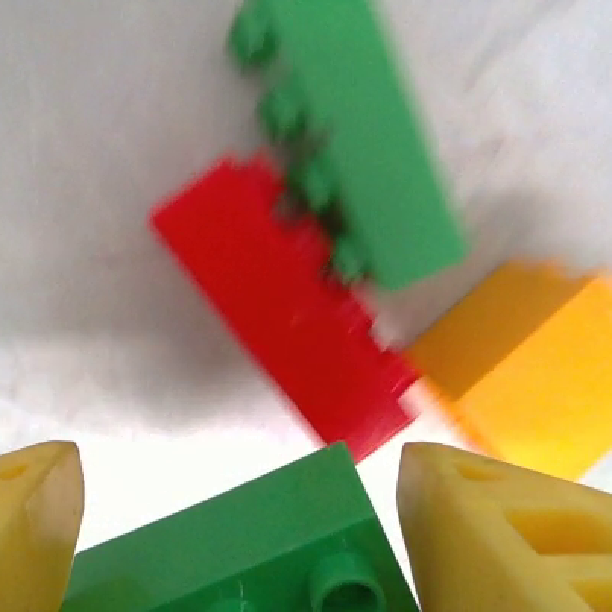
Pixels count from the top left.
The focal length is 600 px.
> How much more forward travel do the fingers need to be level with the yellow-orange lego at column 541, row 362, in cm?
2.8 cm
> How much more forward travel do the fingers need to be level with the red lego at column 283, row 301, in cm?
2.7 cm
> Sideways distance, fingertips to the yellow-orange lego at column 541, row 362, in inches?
right 2.4 in
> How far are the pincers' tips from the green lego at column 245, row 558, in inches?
0.6 in
